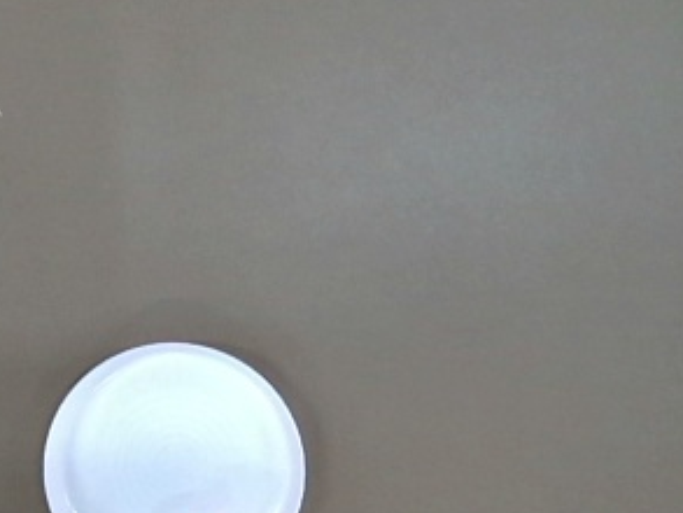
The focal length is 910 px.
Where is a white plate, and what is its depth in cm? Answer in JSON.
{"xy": [169, 437], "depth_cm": 64.1}
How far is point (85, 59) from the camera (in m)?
0.624
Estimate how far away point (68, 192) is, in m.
0.633
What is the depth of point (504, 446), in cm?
64.5
